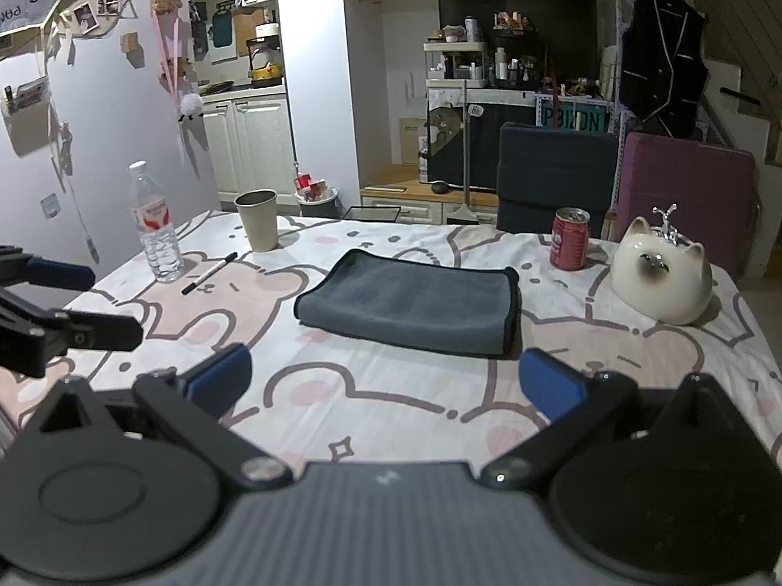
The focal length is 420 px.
The distance between the camera and the plastic bottle at [148, 201] comes out to 0.624 meters.
Measured across, the paper cup comes to 0.066 meters.
The range from the camera to the white cat-shaped ceramic is 0.486 meters.
Along its longest axis, the paper cup measures 0.119 meters.
